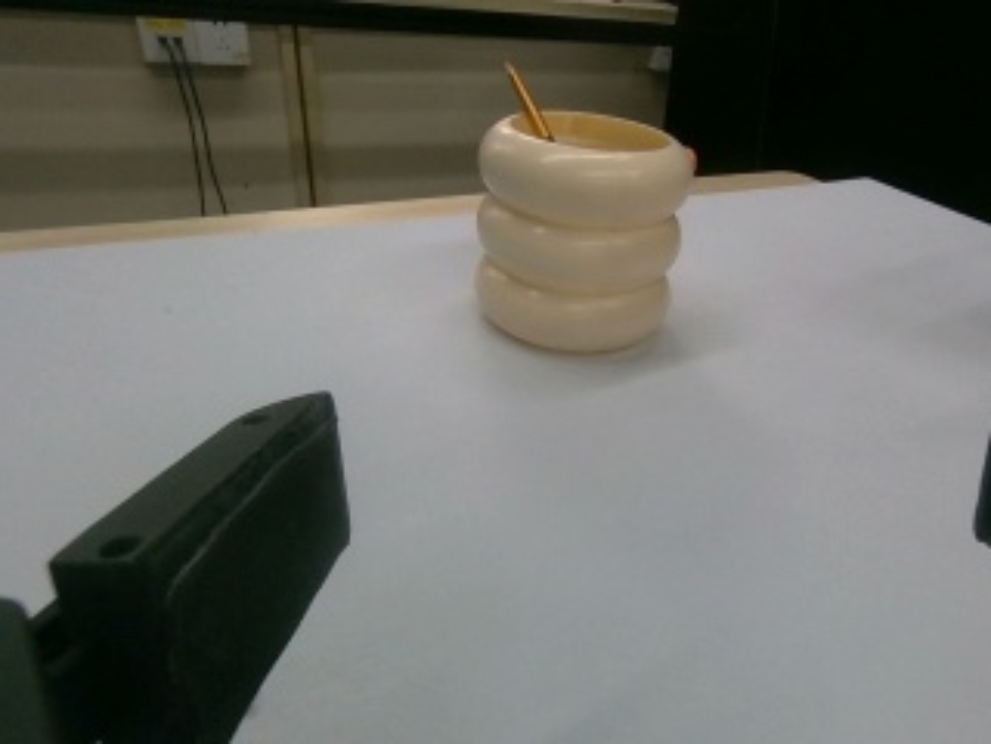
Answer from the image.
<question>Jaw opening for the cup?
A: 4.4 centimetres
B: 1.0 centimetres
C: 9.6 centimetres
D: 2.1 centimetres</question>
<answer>C</answer>
